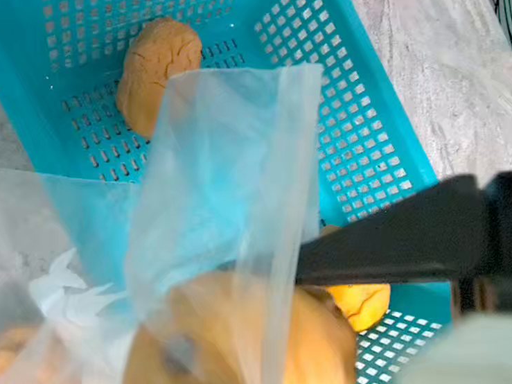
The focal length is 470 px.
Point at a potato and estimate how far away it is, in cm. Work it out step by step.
Position in the image: (168, 47)
Endpoints: (123, 116), (186, 25)
Size in the image = sqrt((186 - 123)^2 + (116 - 25)^2) = 111 px
Real size: about 8.4 cm
Depth = focal length * real size / size in the image = 470 * 8.4 / 111 = 35.6 cm
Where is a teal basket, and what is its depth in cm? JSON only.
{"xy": [57, 7], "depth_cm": 31.1}
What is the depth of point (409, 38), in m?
0.56
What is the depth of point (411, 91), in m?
0.54
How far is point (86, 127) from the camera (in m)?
0.38
